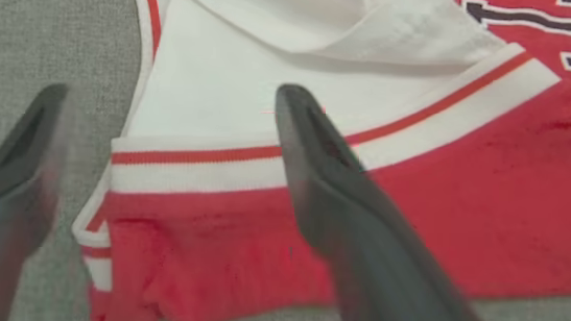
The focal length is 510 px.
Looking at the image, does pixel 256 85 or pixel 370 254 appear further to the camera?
pixel 256 85

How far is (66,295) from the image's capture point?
0.520 ft

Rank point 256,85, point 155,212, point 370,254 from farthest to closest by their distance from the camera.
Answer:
1. point 256,85
2. point 155,212
3. point 370,254

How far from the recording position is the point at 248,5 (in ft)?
0.599

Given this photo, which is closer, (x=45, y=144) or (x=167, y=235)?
(x=45, y=144)

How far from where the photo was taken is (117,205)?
150 mm

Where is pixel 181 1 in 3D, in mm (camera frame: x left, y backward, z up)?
(38, -184, 60)

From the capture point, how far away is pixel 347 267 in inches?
3.19

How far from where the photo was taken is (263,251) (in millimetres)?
166

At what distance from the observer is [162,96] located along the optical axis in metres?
0.164

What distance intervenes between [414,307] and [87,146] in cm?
12.9

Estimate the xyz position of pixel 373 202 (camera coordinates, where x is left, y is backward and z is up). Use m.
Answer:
(-0.013, -0.084, -0.006)

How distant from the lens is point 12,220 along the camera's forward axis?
0.230ft

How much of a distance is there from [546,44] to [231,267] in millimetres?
159

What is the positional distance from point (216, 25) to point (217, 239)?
0.246 ft

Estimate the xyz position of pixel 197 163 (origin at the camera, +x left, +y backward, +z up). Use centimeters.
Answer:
(2.6, -15.6, -0.1)

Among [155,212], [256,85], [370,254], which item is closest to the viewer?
[370,254]

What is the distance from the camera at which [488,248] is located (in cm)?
19.1

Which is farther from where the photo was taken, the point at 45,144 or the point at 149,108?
the point at 149,108

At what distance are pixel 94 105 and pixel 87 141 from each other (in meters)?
0.014

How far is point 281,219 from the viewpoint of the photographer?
6.58 inches

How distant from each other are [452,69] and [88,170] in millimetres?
132
